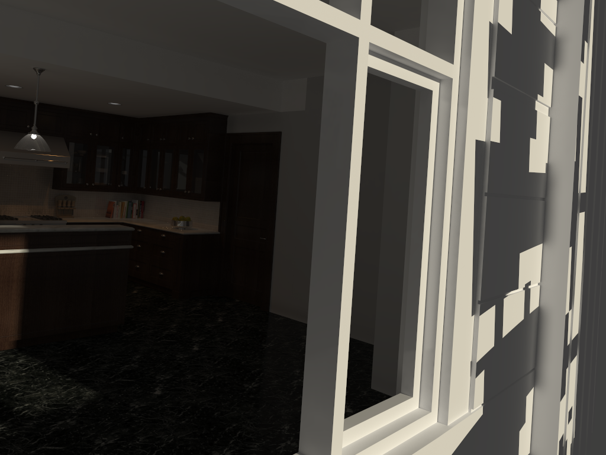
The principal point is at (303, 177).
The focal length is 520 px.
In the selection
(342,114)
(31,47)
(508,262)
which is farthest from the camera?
(31,47)

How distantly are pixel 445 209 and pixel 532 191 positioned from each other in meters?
0.98

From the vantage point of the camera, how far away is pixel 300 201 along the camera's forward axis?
255 inches

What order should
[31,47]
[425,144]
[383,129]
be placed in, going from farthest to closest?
[383,129]
[31,47]
[425,144]

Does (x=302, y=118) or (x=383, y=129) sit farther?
(x=302, y=118)

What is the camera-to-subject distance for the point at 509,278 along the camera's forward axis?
2.88 meters

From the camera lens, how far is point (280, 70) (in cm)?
623

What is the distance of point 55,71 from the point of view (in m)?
5.11

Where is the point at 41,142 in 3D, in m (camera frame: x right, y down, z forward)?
(-2.46, -0.33, 4.92)

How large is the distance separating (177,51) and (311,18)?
14.0 feet

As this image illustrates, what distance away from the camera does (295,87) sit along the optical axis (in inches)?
262

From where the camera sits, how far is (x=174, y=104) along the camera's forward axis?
268 inches

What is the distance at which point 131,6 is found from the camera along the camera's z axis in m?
4.24

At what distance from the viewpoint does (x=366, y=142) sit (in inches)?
230

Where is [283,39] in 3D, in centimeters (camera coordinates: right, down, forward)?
(-19, -129, 488)

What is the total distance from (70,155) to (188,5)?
475 cm

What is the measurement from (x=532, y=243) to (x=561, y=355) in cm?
72

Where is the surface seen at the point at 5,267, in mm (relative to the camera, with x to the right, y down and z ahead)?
(-2617, 784, 4588)

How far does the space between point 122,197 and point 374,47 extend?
303 inches

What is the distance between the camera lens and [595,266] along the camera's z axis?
3818 millimetres

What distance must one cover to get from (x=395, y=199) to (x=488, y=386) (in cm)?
186

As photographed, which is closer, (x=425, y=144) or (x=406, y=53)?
(x=406, y=53)

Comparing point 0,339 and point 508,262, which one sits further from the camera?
point 0,339
